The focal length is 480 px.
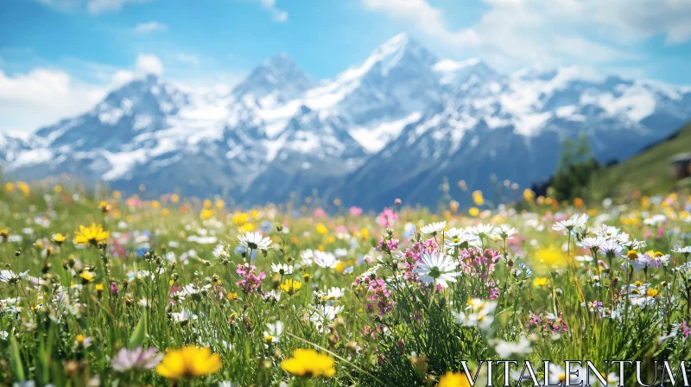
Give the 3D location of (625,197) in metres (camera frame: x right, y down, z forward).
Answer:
(12.59, 0.17, 21.66)

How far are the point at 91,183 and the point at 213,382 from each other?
583 inches

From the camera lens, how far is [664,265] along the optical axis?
2.38 metres

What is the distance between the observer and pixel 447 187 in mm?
10398

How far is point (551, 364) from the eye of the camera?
1874 millimetres

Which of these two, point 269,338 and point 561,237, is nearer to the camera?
point 269,338

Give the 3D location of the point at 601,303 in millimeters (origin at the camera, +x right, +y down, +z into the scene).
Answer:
(1329, 572, 2502)

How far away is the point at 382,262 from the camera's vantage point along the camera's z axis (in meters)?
2.29

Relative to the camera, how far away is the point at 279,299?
2.69m

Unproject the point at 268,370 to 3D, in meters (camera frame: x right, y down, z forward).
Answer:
(-0.34, 0.77, 2.09)

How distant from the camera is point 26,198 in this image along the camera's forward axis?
12469 millimetres

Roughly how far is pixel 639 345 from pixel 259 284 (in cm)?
186

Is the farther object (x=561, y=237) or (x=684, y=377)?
(x=561, y=237)

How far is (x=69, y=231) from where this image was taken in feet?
24.8

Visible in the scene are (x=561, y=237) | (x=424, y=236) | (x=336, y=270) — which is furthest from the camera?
(x=561, y=237)

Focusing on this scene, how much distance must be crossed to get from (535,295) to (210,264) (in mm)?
2501

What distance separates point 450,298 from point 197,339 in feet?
4.27

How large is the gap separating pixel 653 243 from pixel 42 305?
5.56 metres

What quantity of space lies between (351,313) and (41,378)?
151cm

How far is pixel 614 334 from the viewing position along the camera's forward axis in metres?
2.08

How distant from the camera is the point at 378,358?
2346mm

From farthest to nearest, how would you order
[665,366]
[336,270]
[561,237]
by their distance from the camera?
[561,237]
[336,270]
[665,366]

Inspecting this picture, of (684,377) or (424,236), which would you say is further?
(424,236)
